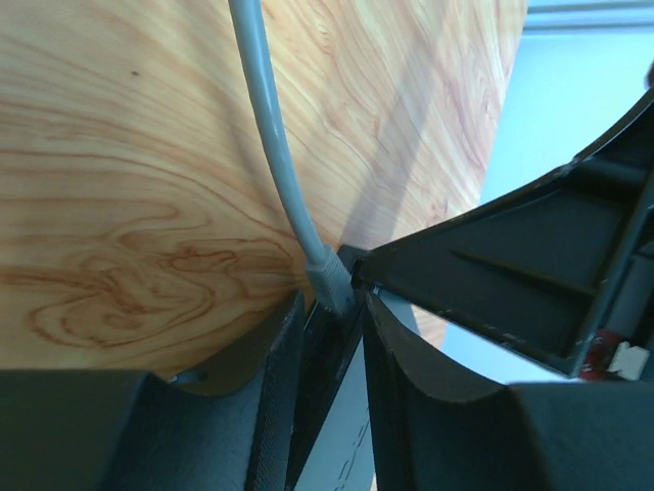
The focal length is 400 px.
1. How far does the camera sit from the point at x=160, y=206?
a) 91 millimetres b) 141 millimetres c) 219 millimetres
a
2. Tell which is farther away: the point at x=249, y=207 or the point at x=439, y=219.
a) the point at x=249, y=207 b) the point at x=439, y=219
b
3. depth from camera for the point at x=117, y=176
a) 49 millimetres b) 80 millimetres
b
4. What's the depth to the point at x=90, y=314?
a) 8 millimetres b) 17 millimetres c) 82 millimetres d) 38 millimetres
c
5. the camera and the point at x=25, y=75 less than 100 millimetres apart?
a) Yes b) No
a
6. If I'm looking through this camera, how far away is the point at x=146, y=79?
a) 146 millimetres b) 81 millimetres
b
